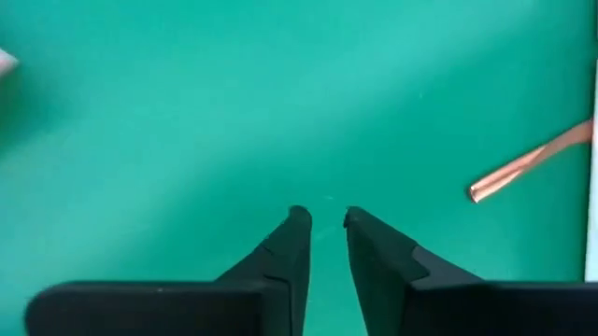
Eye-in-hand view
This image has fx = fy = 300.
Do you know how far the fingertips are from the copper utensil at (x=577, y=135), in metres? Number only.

0.29

